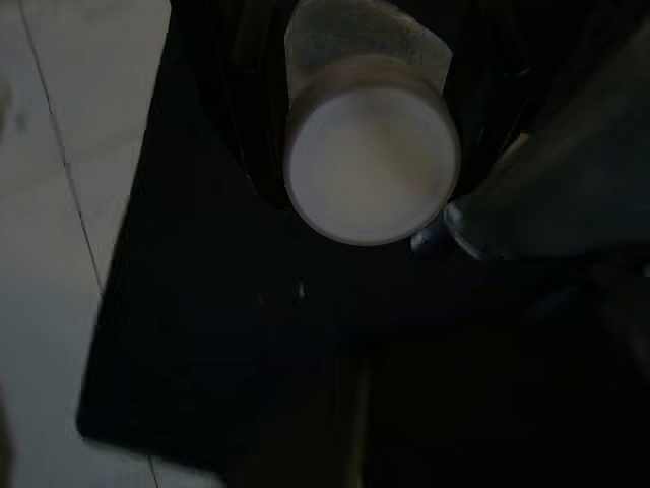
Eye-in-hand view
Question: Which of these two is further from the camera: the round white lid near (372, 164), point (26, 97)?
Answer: Point (26, 97) is farther.

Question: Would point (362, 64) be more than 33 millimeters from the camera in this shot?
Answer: Yep

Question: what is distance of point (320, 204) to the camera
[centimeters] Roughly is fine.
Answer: Approximately 9 centimeters.

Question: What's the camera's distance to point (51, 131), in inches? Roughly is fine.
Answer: It's about 29 inches away.

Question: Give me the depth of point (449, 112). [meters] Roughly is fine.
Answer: 0.08 meters or so.

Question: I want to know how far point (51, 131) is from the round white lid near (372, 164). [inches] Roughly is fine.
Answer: My estimate is 34 inches.

